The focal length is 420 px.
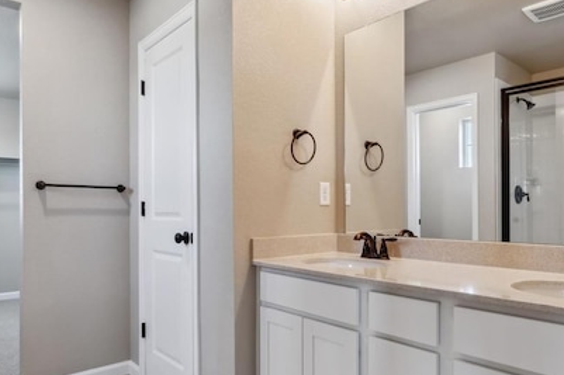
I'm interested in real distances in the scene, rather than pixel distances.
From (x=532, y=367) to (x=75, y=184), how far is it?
259 cm

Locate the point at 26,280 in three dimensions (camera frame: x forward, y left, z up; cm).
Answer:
(250, 148, -54)

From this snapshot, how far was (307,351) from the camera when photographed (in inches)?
67.6

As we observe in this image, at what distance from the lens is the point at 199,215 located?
7.11 feet

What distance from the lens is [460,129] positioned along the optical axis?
6.23 feet

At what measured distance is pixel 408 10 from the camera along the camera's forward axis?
2.07 meters

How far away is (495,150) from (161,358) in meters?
2.13

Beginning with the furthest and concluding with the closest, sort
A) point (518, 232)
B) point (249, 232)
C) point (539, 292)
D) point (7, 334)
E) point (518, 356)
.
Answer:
1. point (7, 334)
2. point (249, 232)
3. point (518, 232)
4. point (539, 292)
5. point (518, 356)

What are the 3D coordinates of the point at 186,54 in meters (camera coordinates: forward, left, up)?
(2.32, 0.50, 0.70)

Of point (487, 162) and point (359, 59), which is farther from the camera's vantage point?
point (359, 59)

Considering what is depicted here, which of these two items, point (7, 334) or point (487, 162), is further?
point (7, 334)

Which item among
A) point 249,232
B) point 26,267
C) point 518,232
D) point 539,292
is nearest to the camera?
point 539,292

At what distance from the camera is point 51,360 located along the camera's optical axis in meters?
2.55

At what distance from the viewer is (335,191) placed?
2.37 metres

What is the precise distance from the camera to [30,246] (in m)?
2.53

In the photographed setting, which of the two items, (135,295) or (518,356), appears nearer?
(518,356)

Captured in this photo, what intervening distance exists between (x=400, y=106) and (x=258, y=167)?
2.55ft

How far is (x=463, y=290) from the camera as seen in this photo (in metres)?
1.24

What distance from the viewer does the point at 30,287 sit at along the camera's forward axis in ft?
8.22

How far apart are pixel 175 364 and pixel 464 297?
5.74ft

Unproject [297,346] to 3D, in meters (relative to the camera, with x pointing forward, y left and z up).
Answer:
(1.76, -0.07, -0.67)

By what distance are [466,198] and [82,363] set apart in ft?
8.09

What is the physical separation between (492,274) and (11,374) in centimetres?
307
